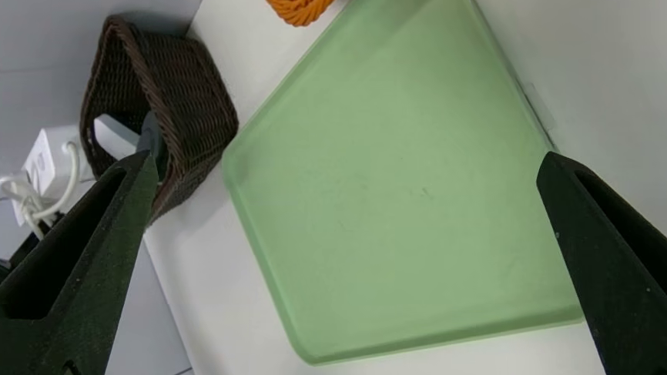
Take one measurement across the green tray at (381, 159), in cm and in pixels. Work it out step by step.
Actual size ~ 27.5 cm
Edge pixels: (329, 25), (459, 340)
Size in the image = sqrt((459 - 329)**2 + (340 - 25)**2) = 341 px
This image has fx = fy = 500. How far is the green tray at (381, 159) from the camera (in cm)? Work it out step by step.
Distance = focal length * actual size / size in the image = 500 * 27.5 / 341 = 40.3 cm
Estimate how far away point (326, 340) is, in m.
0.534
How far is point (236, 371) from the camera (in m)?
0.752
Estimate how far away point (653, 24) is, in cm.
24.2
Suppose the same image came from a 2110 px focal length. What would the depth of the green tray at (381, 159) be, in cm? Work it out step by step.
Distance = focal length * actual size / size in the image = 2110 * 27.5 / 341 = 170.2 cm
